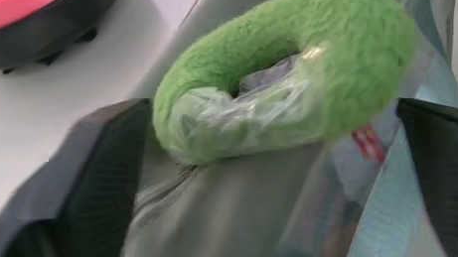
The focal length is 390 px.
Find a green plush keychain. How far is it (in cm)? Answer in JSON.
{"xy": [353, 35], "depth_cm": 7.8}
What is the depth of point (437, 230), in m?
0.082
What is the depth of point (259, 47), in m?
0.095
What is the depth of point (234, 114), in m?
0.086
